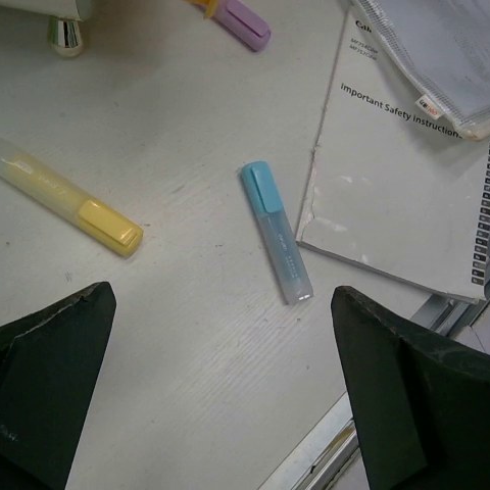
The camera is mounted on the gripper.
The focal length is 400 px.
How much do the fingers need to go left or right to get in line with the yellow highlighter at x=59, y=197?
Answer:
left: 11.5 centimeters
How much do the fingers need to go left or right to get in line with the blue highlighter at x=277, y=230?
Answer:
right: 3.7 centimeters
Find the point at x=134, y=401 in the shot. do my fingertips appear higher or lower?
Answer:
higher
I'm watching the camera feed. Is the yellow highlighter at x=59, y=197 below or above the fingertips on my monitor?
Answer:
above
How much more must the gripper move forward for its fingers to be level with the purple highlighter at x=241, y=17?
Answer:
29.0 centimeters
